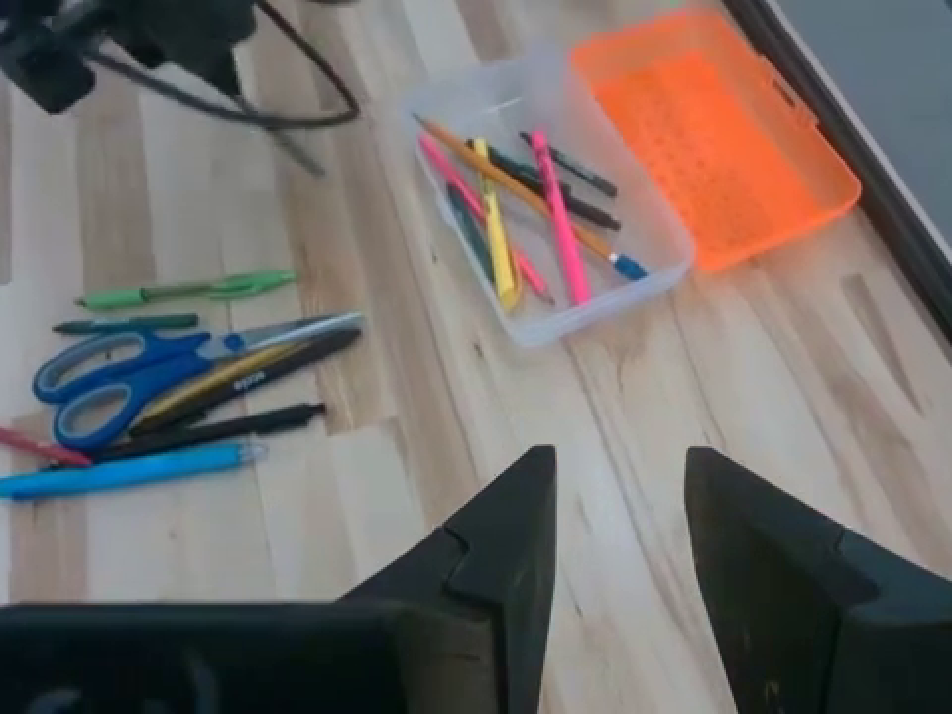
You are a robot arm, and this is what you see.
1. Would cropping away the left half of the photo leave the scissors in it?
no
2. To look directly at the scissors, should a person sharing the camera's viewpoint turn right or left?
left
